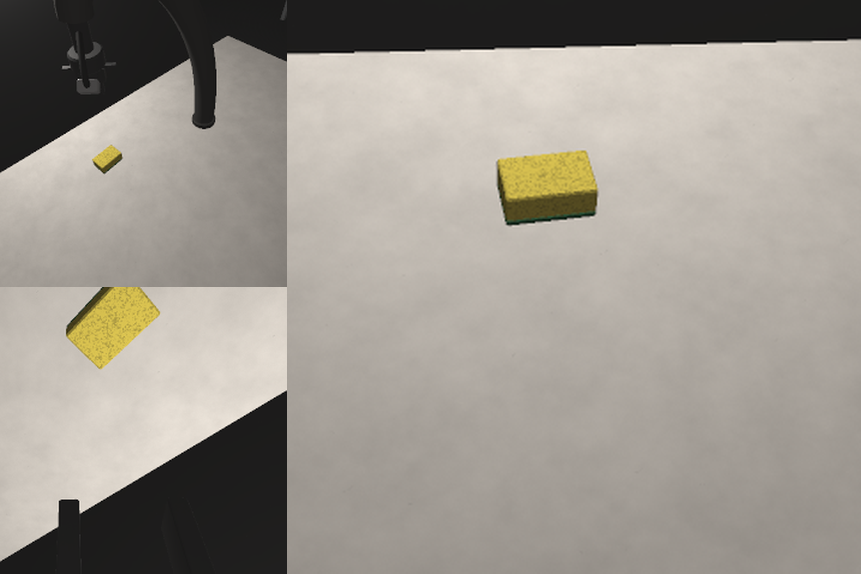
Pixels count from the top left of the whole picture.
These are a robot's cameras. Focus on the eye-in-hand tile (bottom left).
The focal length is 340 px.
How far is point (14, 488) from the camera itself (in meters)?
0.524

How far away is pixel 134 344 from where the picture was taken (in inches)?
17.30

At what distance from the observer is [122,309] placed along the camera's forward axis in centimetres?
37.8

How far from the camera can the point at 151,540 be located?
0.817m

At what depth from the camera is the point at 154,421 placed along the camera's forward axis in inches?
19.91

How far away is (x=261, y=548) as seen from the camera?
675 mm

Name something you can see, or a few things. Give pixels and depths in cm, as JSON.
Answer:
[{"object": "sponge", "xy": [112, 320], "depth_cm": 38.1}]

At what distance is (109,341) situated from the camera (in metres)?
0.393
